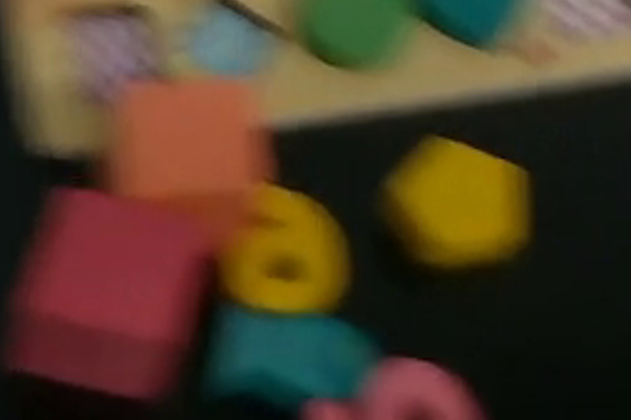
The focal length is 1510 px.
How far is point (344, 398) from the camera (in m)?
0.408
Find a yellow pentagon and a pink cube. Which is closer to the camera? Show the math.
Yellow pentagon: pixel (453, 200), depth: about 44.4 cm
Pink cube: pixel (105, 301), depth: about 38.7 cm
Compare the depths: 38.7 < 44.4
Closer: pink cube
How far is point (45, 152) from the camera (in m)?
0.432
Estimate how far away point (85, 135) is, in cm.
43.7
